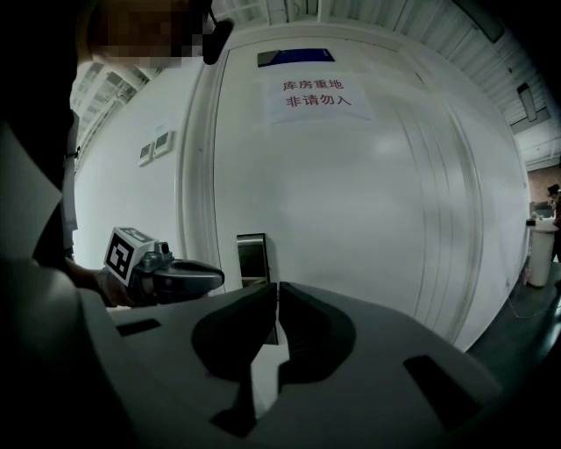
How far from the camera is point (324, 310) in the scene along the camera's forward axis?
5.8 centimetres

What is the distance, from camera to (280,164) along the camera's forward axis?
30.3 cm

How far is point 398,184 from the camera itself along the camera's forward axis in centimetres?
26.9

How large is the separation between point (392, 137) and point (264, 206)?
0.40 metres

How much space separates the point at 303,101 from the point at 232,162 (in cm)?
26.4

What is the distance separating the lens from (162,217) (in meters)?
0.33

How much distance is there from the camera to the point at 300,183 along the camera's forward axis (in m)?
0.30

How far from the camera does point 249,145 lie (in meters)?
0.31

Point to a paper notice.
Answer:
(316,97)

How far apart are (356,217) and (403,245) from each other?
160 mm

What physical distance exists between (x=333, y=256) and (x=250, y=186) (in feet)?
0.85

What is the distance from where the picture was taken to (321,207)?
0.962ft

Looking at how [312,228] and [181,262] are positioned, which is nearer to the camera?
[181,262]

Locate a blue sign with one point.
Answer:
(293, 56)

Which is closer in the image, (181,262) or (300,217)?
(181,262)

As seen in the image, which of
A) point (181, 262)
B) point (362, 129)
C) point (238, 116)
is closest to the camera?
point (181, 262)

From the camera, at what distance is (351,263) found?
0.28m

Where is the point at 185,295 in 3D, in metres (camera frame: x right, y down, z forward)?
(-0.150, 0.115, 0.164)

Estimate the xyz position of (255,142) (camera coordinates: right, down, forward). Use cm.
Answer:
(-6.7, -20.5, 30.9)
